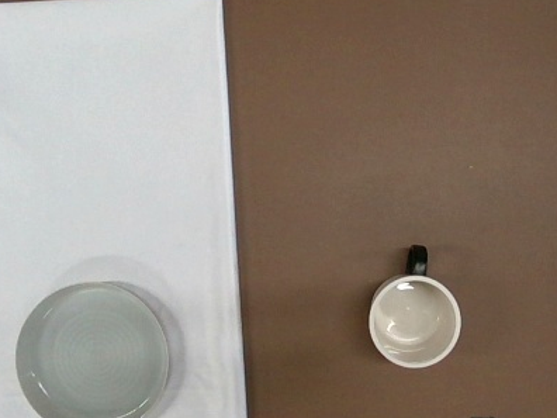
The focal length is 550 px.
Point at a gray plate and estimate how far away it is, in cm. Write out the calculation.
Location: (93, 359)
Edges: (23, 389), (162, 327)
Apparent size = √((162 - 23)² + (389 - 327)²) = 152 px
True size ≈ 18.3 cm
Distance from the camera = focal length · true size / apparent size = 550 · 18.3 / 152 = 66.2 cm
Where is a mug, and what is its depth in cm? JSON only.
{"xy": [415, 321], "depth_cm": 64.4}
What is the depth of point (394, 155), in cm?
65.2
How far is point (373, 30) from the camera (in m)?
0.652
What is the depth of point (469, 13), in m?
0.648
